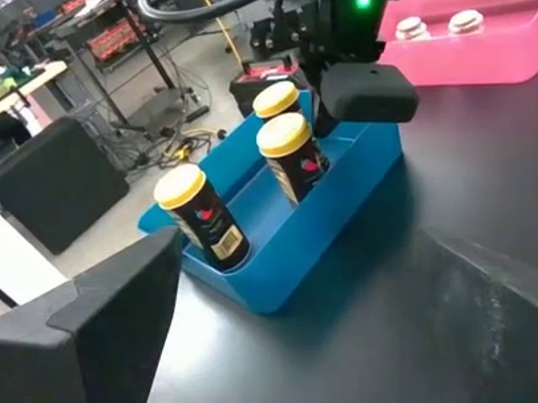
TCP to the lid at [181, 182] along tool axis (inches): 10.7
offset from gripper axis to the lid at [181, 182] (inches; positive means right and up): [-3.3, -3.7]
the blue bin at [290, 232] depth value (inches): 14.1
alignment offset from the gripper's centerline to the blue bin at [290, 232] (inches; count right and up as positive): [0.5, -4.6]
